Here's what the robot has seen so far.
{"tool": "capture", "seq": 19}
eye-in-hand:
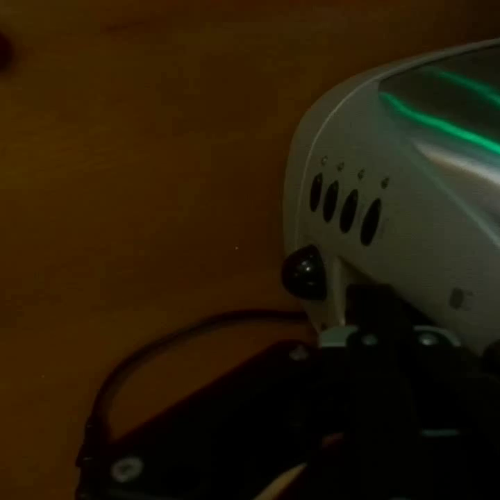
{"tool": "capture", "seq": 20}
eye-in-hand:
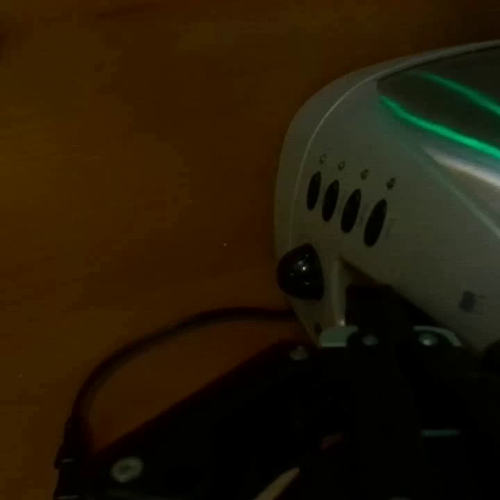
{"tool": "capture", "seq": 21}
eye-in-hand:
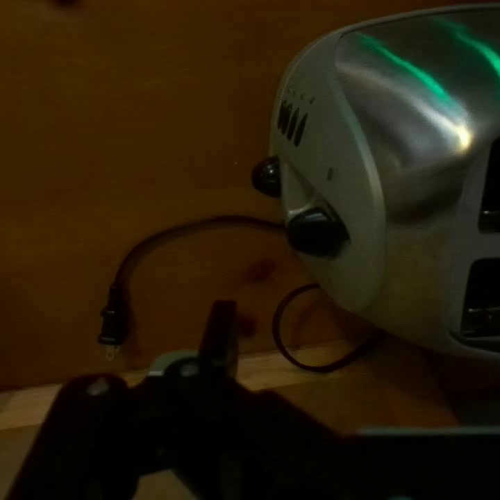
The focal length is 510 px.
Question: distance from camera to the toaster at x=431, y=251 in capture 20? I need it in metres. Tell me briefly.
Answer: Estimated at 0.157 meters.

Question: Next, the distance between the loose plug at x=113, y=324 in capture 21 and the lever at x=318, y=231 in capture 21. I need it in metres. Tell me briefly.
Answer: roughly 0.232 meters

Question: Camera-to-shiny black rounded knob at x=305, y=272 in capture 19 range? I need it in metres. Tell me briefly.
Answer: Approximately 0.215 meters.

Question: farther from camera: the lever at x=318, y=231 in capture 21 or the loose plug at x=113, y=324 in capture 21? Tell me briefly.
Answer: Looks like the loose plug.

